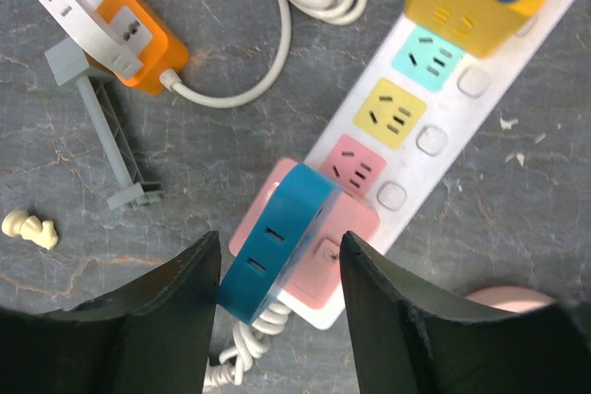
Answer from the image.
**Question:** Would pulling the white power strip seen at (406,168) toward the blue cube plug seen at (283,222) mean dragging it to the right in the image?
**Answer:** no

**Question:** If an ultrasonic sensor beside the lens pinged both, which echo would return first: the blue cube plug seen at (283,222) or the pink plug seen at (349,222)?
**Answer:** the blue cube plug

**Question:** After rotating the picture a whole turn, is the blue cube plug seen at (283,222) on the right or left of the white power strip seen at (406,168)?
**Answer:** left

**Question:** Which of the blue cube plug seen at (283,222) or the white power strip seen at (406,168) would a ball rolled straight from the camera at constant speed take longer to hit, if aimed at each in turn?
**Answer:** the white power strip

